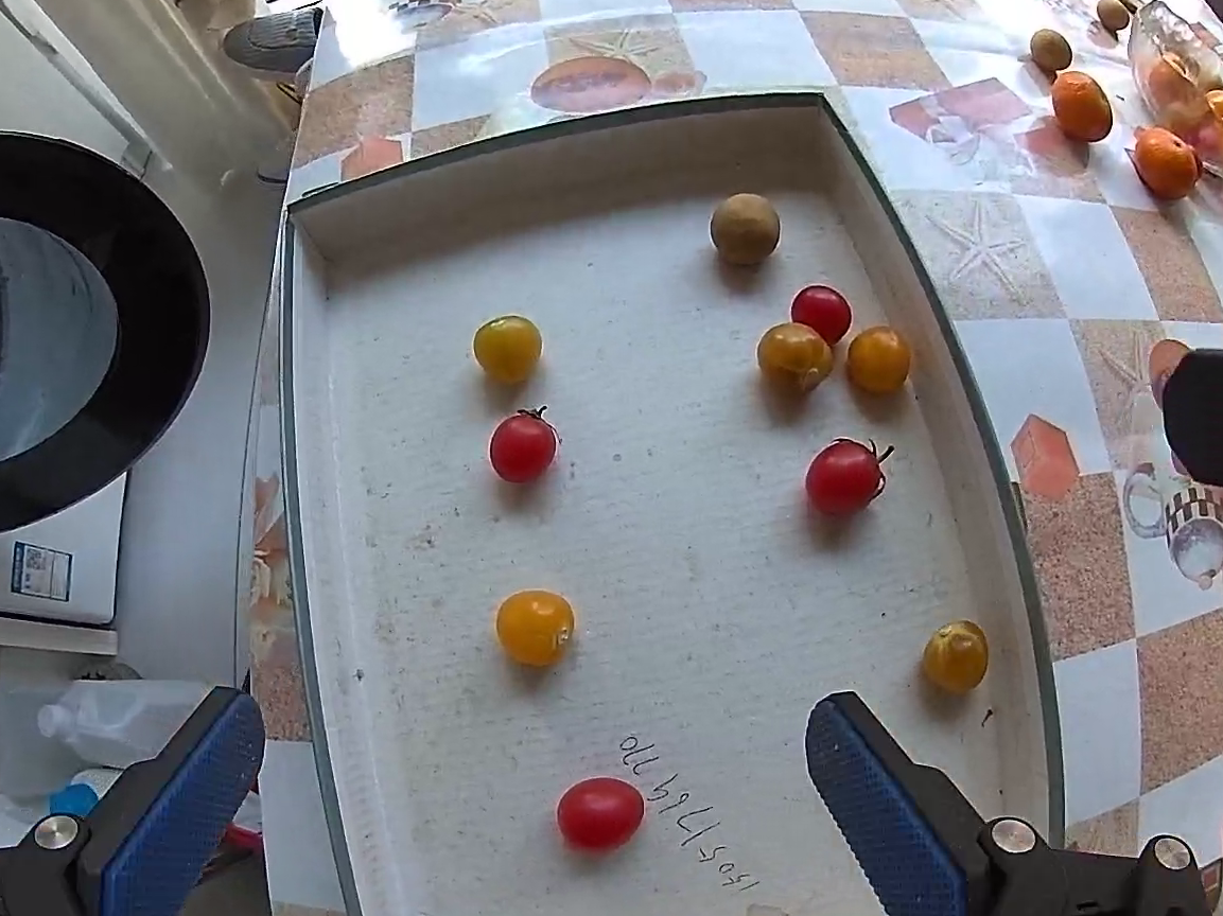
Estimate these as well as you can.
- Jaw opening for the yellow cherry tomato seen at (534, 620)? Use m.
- roughly 0.022m
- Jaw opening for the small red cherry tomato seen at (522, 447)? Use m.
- roughly 0.021m
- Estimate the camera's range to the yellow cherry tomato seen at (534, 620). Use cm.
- It's 18.2cm away.
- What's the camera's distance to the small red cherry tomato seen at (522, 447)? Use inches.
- The depth is 7.7in.
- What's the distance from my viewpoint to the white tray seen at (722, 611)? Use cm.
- That's 18.8cm.
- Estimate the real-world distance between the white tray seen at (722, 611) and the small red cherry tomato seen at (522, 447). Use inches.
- Just about 3.0in.
